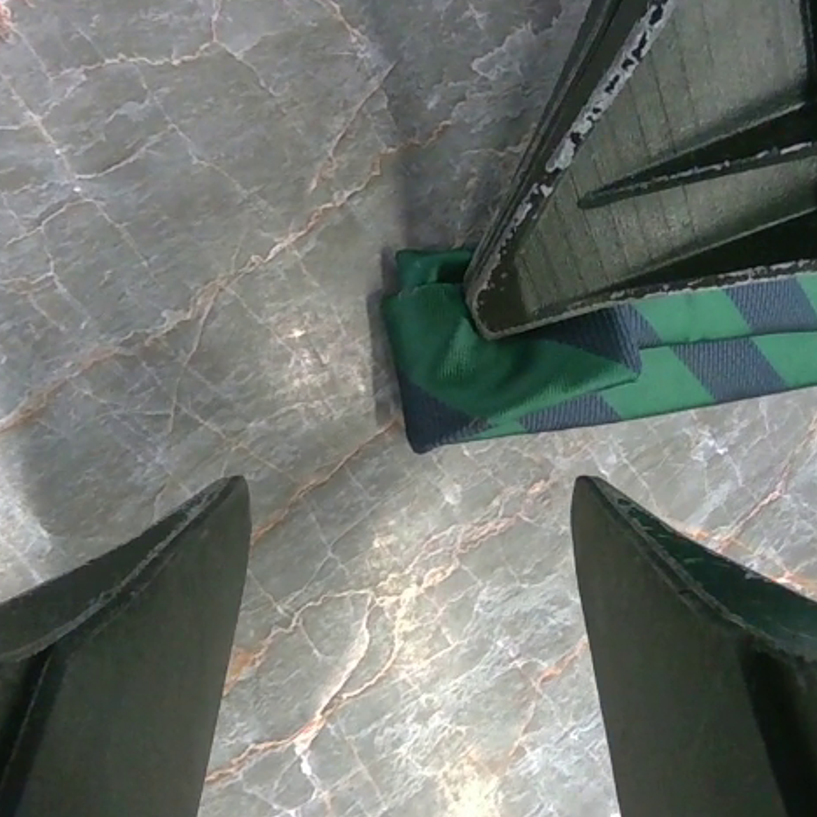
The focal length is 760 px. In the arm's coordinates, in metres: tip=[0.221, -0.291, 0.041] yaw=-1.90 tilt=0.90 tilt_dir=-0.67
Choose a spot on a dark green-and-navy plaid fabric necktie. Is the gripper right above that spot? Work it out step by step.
Dark green-and-navy plaid fabric necktie: at (693, 349)
Where the gripper would land: (358, 476)
Gap right in the image ≈ 0.093 m
Gap up in the image ≈ 0.031 m
Image right, in the arm's axes = (cos(yaw), sin(yaw)) = (cos(-1.90), sin(-1.90)) = (-0.323, -0.946)
Image up, in the arm's axes = (-sin(yaw), cos(yaw)) = (0.946, -0.323)
Move = gap right * image right + gap up * image up = 0.093 * (-0.323, -0.946) + 0.031 * (0.946, -0.323) = (-0.001, -0.098) m
New position = tip + move = (0.221, -0.291) + (-0.001, -0.098) = (0.220, -0.389) m
Length of the move = sqrt((-0.001)^2 + (-0.098)^2) = 0.098 m
Lined up (within 0.02 m)? 0.098 >= 0.02, so no
